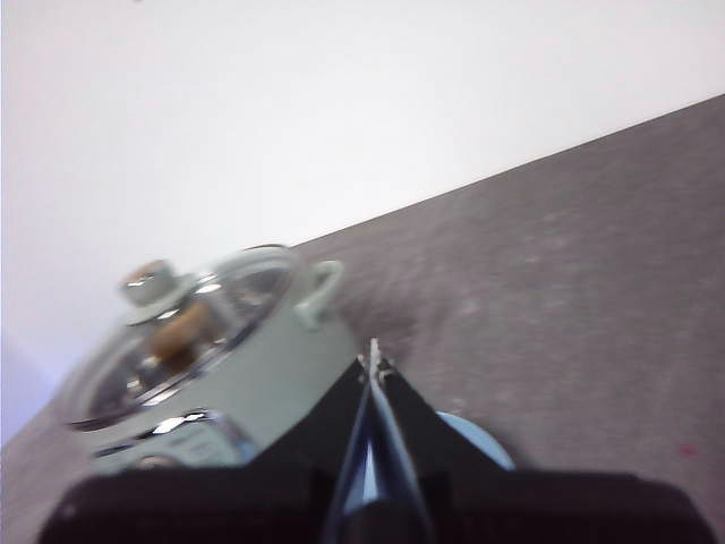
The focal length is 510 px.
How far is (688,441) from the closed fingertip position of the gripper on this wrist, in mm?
257

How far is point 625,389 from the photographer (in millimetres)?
347

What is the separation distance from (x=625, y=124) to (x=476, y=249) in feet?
0.958

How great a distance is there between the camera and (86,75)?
0.862 meters

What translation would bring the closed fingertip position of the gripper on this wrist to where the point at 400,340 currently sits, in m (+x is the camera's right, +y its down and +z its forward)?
(0.030, 0.047, 0.396)

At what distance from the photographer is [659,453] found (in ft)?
0.982

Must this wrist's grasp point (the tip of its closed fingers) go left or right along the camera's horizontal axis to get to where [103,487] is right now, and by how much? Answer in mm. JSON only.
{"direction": "left", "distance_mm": 28}

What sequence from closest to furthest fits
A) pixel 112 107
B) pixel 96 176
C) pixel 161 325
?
pixel 161 325 < pixel 112 107 < pixel 96 176

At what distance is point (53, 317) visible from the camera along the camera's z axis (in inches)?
48.78

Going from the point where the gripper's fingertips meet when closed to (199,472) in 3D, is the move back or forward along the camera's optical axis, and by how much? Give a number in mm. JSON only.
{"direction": "back", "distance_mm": 77}

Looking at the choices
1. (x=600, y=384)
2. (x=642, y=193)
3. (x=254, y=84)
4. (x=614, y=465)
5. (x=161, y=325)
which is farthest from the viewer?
(x=254, y=84)

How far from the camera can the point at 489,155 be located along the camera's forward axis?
77.8cm

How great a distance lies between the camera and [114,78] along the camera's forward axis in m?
0.855

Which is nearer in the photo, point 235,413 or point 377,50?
point 235,413

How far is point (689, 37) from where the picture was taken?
620mm

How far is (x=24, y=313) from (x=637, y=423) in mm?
1346

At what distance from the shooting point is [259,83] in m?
0.802

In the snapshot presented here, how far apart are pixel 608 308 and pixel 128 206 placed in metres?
0.905

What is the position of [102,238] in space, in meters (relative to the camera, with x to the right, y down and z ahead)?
(-0.560, -0.067, 1.068)

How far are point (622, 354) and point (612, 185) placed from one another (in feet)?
0.925

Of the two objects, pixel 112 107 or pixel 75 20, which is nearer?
pixel 75 20

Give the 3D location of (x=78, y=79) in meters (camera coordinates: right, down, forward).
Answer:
(-0.497, -0.324, 0.871)

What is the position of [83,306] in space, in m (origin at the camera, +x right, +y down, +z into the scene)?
(-0.687, 0.086, 1.224)

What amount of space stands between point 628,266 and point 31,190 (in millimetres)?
1086

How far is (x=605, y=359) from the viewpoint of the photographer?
37.7 centimetres

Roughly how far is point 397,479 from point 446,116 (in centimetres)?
73.0

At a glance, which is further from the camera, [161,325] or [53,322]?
[53,322]
